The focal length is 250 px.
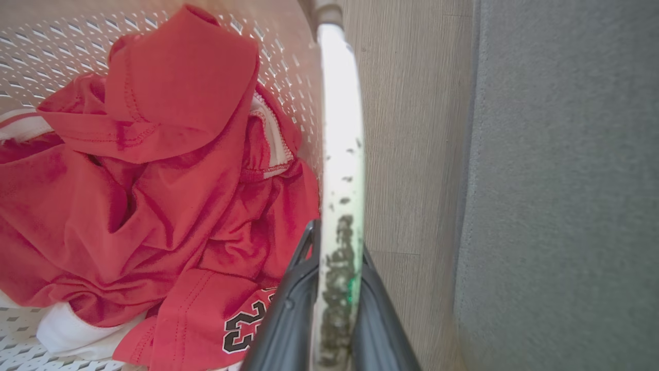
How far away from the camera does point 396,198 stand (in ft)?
1.16

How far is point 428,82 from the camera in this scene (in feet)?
1.15

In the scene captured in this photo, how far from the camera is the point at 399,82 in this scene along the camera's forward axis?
0.35 metres

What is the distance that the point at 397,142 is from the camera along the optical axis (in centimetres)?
35.0

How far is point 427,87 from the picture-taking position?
349 millimetres

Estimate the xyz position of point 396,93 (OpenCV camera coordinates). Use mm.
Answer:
(95, -125, 348)

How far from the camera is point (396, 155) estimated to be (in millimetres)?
350

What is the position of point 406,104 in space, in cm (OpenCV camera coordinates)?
(10.8, -10.8, 34.9)

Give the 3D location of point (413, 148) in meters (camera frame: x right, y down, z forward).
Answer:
(0.118, -0.048, 0.350)

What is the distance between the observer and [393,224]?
354 millimetres

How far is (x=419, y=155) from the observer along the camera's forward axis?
0.35m

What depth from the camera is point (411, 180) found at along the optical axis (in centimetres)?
35.1
